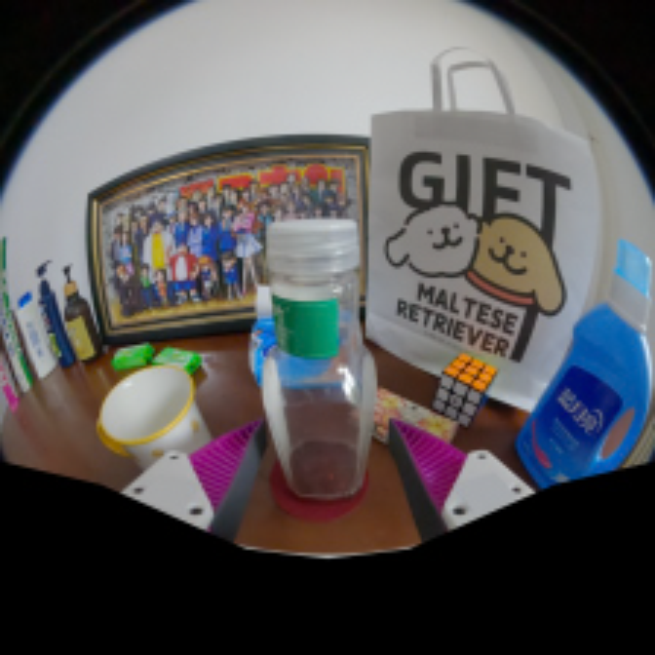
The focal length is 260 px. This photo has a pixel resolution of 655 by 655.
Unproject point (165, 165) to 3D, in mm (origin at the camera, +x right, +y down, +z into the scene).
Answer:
(-286, -281, 303)

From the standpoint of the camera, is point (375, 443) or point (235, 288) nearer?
point (375, 443)

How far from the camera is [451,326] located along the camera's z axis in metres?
0.286

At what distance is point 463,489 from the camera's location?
2.69 inches

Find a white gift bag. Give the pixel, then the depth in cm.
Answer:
[486, 250], 22.5 cm

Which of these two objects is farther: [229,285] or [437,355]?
[229,285]

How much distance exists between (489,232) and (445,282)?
82mm

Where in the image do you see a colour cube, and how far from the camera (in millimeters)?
[463,384], 230 millimeters

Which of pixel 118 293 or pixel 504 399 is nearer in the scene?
pixel 504 399

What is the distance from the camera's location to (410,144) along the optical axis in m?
0.236

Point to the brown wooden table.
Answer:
(74, 463)

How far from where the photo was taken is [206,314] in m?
0.424

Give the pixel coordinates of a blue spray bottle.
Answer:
[603,381]

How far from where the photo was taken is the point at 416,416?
9.47 inches

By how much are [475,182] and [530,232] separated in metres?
0.079

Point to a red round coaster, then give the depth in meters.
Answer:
(317,516), 0.165 meters

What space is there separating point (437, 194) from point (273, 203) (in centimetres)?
27.0

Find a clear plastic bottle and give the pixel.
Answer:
(317, 366)

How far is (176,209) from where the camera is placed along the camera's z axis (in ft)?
1.179

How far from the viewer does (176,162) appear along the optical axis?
30.9 cm

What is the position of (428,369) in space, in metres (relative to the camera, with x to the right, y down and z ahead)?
(0.137, 0.060, 0.330)

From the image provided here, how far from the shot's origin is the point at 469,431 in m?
0.236

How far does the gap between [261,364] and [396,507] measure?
207 mm
